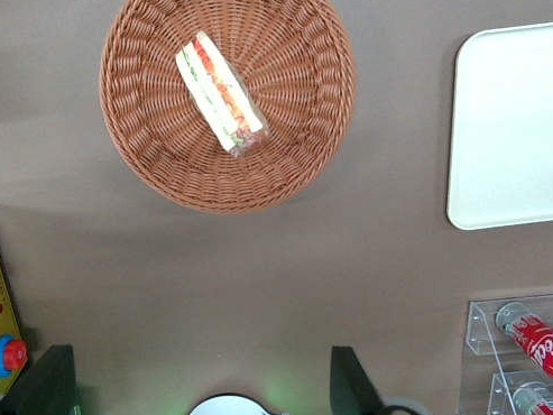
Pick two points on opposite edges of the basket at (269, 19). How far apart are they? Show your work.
Actual size ≈ 28.8 cm
Edge pixels: (118, 16), (336, 147)
Size in the image = √((336 − 118)² + (147 − 16)²) = 254 px
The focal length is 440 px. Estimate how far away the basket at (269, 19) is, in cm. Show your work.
Distance = focal length × actual size / size in the image = 440 × 28.8 / 254 = 49.9 cm
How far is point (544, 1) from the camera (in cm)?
52.5
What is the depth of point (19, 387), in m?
0.118
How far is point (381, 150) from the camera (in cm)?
58.6
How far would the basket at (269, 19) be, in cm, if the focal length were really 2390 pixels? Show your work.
Distance = focal length × actual size / size in the image = 2390 × 28.8 / 254 = 271.0 cm
